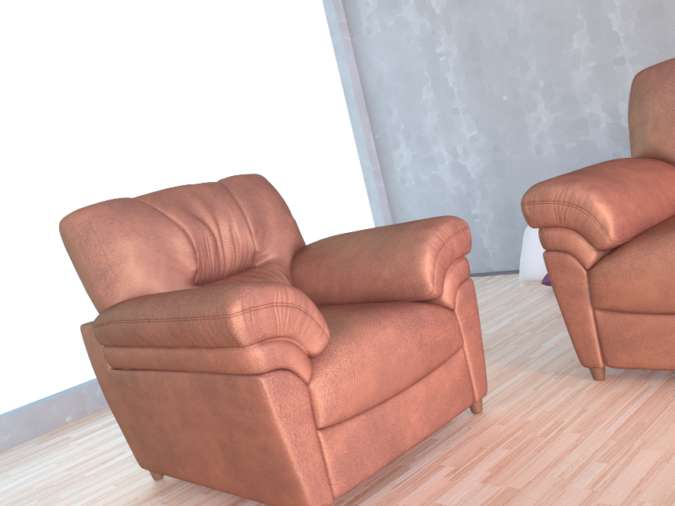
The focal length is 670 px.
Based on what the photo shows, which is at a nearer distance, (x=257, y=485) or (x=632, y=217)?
(x=257, y=485)

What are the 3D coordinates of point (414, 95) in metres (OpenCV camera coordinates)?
(0.51, -1.04, 4.49)

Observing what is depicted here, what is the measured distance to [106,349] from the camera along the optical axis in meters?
1.99

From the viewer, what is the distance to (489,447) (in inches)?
72.7

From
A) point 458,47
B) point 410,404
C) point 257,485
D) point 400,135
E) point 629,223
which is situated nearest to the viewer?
point 257,485

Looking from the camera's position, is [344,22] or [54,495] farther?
[344,22]

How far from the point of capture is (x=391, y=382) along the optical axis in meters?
1.77

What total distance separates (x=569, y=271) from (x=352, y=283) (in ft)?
2.20

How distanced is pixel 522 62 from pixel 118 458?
9.85ft

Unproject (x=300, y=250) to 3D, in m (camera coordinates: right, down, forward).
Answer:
(-0.14, -0.01, 2.48)

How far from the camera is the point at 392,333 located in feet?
5.91

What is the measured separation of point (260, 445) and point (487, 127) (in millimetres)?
3051

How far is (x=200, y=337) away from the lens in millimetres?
1559

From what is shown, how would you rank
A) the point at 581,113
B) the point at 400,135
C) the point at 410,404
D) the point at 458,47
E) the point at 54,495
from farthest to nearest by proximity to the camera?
the point at 400,135 > the point at 458,47 > the point at 581,113 > the point at 54,495 > the point at 410,404

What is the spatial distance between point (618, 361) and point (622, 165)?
27.8 inches

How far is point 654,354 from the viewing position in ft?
6.46

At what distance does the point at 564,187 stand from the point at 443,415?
0.78 metres

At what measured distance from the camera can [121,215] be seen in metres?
2.09

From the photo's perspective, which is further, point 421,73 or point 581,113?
point 421,73

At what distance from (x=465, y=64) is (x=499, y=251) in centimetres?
118

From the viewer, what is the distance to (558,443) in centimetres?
177

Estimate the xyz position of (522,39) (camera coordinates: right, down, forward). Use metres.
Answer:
(1.05, -1.22, 3.87)

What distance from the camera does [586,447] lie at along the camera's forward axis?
1716 millimetres
